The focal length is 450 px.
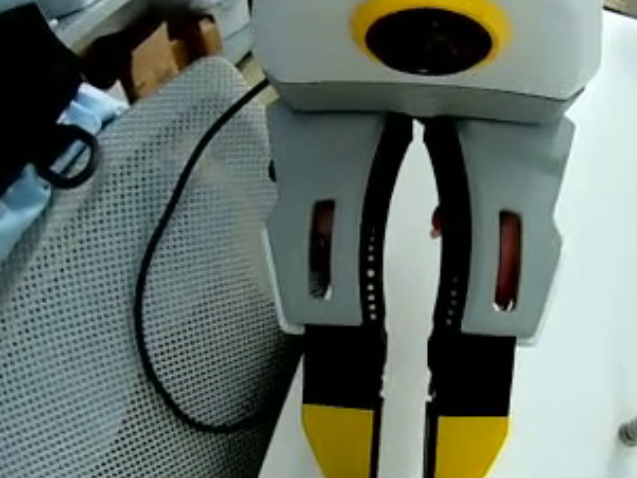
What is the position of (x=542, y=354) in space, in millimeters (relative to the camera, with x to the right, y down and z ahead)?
(134, 67, 238)

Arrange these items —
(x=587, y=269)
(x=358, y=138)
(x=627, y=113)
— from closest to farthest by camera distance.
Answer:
1. (x=358, y=138)
2. (x=587, y=269)
3. (x=627, y=113)

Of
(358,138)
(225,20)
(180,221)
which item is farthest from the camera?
(225,20)

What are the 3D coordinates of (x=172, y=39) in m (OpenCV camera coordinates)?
(-0.586, -0.791, 1.572)

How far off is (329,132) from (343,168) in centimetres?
1.1

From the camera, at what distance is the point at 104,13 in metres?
0.984

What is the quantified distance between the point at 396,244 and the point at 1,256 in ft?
0.797

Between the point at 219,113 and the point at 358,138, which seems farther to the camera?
the point at 219,113

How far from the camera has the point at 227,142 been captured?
260mm

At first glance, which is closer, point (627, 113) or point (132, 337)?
point (132, 337)

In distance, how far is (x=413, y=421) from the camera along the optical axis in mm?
229

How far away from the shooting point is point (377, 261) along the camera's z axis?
11.9 centimetres

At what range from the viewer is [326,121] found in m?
0.119

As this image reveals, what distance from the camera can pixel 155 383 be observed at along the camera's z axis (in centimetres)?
22.5

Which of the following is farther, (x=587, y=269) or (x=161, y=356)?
(x=587, y=269)

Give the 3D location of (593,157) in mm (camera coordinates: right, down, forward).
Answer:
(234, -79, 333)

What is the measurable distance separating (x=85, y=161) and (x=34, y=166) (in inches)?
1.13

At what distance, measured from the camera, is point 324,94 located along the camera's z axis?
10.3 centimetres

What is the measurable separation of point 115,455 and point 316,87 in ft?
0.692

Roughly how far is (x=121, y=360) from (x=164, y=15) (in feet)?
5.305

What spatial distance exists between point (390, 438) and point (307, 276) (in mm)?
152

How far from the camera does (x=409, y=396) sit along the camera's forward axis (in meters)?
0.238

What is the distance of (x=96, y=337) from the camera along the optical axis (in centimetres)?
20.7
